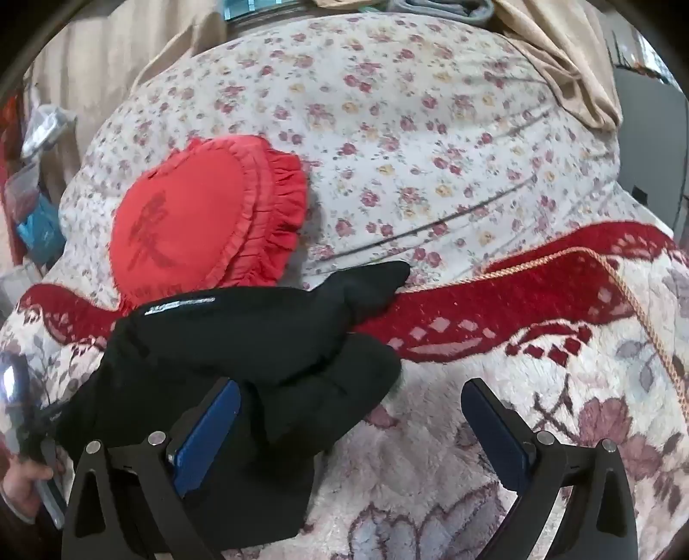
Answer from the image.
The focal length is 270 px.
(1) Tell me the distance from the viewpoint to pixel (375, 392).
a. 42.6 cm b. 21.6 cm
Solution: b
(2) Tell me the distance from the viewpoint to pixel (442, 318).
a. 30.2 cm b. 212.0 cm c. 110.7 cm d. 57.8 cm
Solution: a
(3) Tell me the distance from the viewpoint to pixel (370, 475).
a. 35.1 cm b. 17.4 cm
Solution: b
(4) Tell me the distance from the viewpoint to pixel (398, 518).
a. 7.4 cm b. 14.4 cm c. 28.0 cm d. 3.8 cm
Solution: b
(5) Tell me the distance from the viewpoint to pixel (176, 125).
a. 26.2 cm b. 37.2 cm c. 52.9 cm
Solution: b
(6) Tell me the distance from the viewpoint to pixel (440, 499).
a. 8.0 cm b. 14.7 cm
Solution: b
